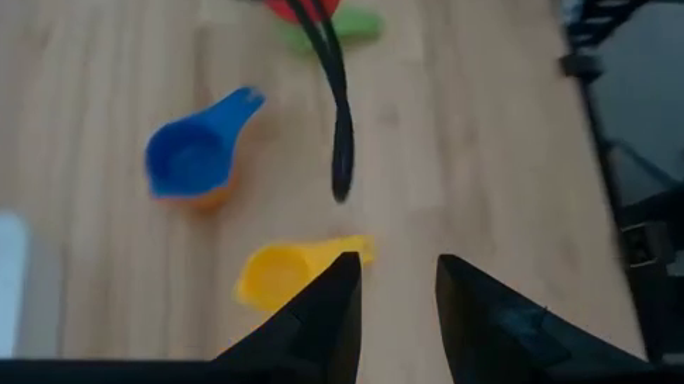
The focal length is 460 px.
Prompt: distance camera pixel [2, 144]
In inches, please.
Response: I'd estimate 19.2 in.

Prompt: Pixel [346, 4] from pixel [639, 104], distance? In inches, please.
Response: The distance is about 57.1 in.

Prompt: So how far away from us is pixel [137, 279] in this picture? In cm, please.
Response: Close to 45.5 cm.

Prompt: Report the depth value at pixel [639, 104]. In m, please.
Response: Close to 1.571 m.

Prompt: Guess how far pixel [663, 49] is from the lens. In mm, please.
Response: Close to 1666 mm.

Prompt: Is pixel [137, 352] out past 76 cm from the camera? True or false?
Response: false

